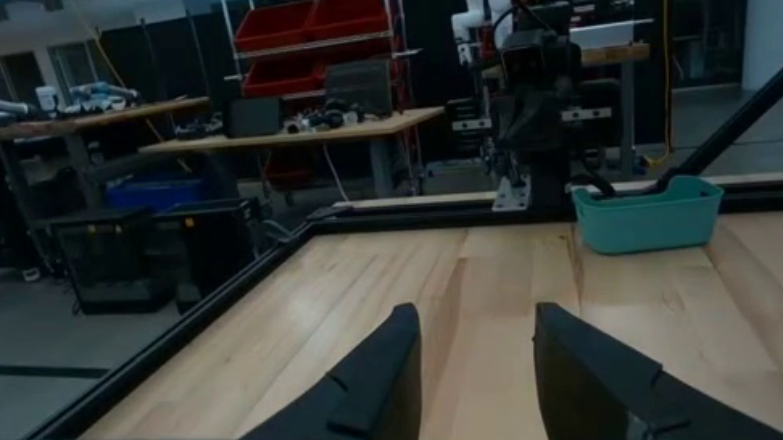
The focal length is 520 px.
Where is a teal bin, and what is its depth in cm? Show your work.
Pixel: (666, 220)
Endpoints: (578, 222), (719, 207)
Size in the image = √((719 − 578)² + (222 − 207)²) = 142 px
Real size ≈ 15.2 cm
Distance from the camera = focal length × real size ÷ size in the image = 520 × 15.2 ÷ 142 = 55.7 cm
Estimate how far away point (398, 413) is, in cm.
7.5
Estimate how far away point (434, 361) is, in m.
0.443
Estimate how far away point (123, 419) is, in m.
0.424
